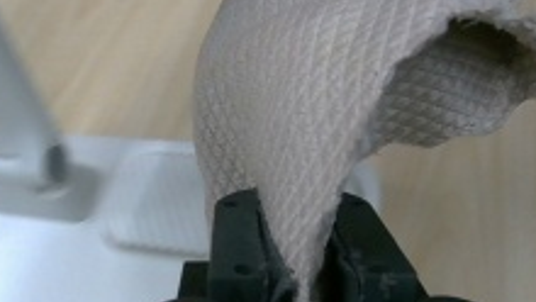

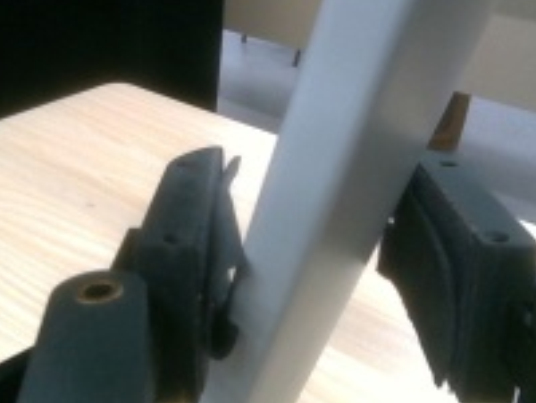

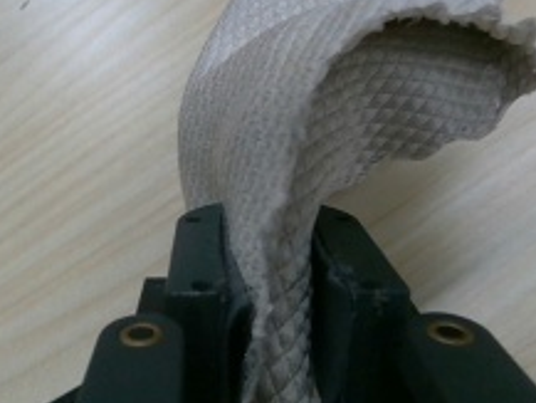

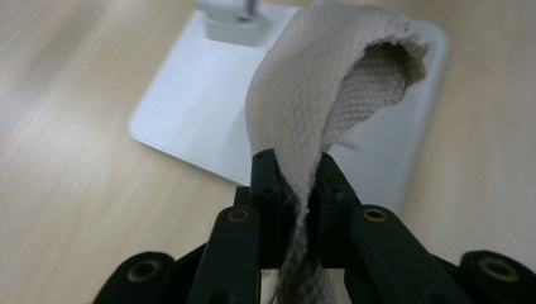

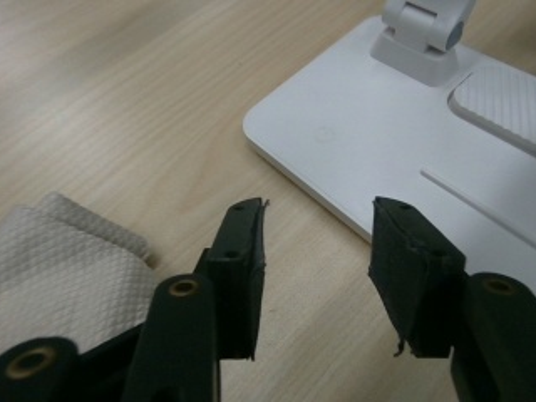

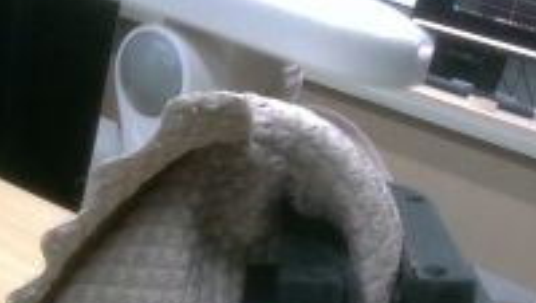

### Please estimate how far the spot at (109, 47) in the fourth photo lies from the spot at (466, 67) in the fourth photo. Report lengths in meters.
0.277

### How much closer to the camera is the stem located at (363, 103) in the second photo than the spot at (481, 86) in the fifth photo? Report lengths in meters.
0.114

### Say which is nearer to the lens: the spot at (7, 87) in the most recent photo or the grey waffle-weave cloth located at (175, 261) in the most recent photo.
grey waffle-weave cloth located at (175, 261) in the most recent photo

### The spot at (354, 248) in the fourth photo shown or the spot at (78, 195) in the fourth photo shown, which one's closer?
spot at (354, 248) in the fourth photo shown

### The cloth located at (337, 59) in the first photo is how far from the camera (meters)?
0.092

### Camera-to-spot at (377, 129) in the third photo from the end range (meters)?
0.138

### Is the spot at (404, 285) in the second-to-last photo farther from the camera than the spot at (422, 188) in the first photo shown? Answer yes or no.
No

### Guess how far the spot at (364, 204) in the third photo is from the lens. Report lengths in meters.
0.149

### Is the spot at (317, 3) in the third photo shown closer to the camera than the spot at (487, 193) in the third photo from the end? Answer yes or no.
Yes

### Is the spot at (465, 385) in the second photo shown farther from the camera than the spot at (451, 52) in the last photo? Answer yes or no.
No

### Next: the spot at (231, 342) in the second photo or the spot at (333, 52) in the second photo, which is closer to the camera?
spot at (333, 52) in the second photo

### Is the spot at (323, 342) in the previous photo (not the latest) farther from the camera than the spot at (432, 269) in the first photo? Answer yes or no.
No

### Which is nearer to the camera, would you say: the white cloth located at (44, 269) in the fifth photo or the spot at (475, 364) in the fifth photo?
spot at (475, 364) in the fifth photo

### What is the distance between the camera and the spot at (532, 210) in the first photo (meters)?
0.184

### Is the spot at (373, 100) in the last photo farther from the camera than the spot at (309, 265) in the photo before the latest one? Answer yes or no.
Yes

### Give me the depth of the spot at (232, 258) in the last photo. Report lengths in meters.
0.093

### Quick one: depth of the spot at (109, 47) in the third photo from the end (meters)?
0.247

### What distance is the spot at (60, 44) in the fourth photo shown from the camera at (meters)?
0.269

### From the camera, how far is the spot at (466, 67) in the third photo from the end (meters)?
0.155

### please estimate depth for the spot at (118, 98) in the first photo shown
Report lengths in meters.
0.243

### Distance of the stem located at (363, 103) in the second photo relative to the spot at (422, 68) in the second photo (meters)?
0.009

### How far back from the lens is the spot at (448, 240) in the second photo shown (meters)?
0.081

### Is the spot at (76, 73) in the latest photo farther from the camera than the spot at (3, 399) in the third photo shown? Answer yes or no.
Yes

